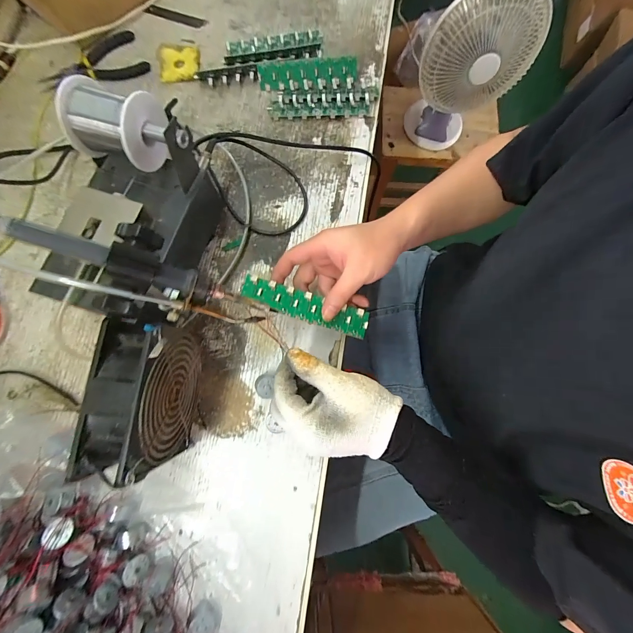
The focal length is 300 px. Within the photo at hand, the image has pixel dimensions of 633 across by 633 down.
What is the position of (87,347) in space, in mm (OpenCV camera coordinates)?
(-262, 35, 339)

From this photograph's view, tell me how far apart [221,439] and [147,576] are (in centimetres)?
13.4

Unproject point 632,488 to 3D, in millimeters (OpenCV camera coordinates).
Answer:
(216, 118, 202)

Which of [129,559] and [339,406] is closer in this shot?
[339,406]

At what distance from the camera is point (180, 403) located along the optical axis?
0.934ft

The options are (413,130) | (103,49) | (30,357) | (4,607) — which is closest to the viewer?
(4,607)

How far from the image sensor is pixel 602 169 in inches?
8.97

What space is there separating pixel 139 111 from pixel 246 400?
29.8cm

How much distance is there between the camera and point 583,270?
0.791ft

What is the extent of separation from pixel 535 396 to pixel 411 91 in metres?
0.86

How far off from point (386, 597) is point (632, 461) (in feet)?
1.79

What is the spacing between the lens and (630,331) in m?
0.20

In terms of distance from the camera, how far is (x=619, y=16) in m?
1.03

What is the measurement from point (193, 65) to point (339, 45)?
216 millimetres

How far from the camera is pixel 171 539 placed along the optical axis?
0.991ft

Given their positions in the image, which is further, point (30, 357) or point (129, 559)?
point (30, 357)

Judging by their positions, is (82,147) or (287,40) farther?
(287,40)

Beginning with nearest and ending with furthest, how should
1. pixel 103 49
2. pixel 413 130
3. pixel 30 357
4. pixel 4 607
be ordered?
pixel 4 607, pixel 30 357, pixel 103 49, pixel 413 130

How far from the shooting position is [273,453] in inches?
12.61

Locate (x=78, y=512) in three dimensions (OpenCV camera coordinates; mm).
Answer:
(-229, 189, 284)

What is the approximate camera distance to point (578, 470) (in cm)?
23.5

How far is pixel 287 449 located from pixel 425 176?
102.9 cm

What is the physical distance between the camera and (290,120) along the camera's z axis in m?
0.41
